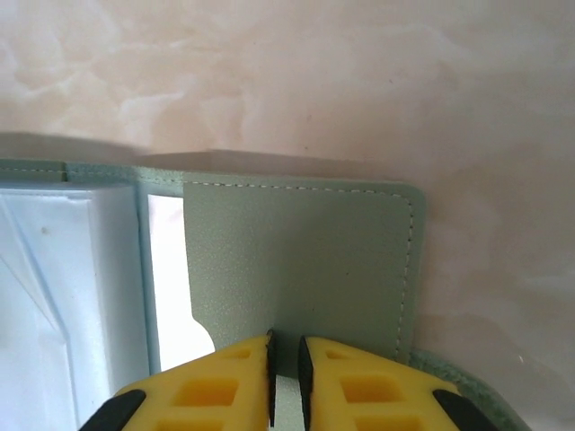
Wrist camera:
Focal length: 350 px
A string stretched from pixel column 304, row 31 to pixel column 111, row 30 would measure 5.4 centimetres.
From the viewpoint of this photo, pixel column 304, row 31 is 8.0 centimetres away.
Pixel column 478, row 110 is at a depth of 7.3 centimetres.
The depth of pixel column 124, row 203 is 9.7 centimetres.
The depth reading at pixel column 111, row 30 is 9.5 centimetres.
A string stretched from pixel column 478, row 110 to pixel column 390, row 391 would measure 6.0 centimetres.
